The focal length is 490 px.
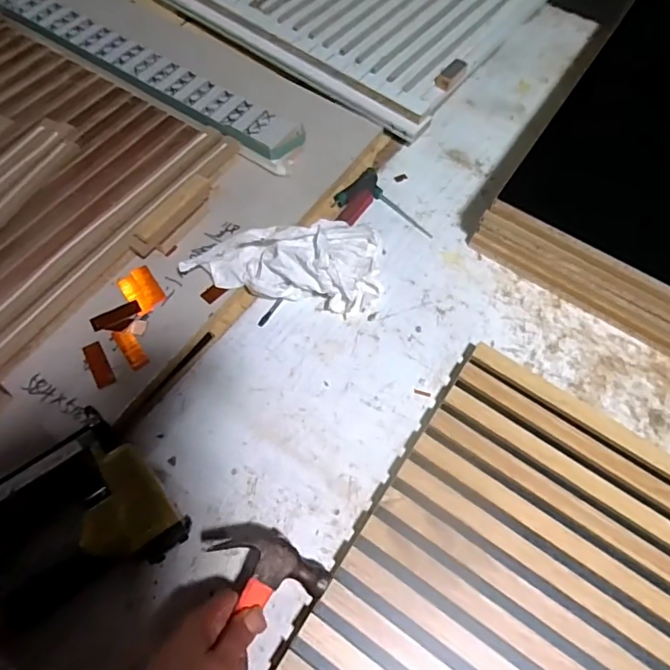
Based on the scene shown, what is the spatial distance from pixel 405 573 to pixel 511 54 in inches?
30.65

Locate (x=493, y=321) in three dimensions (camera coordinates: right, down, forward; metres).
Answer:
(0.184, -0.016, 0.569)

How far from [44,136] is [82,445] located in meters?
0.40

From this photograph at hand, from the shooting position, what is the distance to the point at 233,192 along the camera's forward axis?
616 millimetres

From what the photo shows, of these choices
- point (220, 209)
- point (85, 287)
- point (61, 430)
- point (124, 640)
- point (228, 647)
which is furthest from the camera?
point (220, 209)

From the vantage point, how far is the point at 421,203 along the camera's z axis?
0.64 m

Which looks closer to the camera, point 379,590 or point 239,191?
point 379,590

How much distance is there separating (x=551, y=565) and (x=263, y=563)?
0.833 ft

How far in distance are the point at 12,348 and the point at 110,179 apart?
233 millimetres

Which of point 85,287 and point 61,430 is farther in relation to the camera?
point 85,287

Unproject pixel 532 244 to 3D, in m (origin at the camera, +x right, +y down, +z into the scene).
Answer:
(0.225, -0.103, 0.558)

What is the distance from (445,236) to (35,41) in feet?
2.12

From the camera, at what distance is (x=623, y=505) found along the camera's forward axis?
0.46m

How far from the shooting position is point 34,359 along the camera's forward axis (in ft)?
1.64

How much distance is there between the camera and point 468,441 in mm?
484

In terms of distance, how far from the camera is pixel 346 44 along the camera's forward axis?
0.75 meters

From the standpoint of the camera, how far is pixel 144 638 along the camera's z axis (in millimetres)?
416

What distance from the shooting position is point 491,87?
0.73m

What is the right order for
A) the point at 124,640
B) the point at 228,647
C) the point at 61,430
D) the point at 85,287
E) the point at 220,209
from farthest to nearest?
the point at 220,209 → the point at 85,287 → the point at 61,430 → the point at 124,640 → the point at 228,647

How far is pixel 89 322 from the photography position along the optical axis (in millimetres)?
525

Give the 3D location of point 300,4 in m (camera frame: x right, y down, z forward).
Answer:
(-0.055, -0.533, 0.793)

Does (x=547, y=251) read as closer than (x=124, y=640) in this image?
No

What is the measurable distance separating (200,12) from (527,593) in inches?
34.90
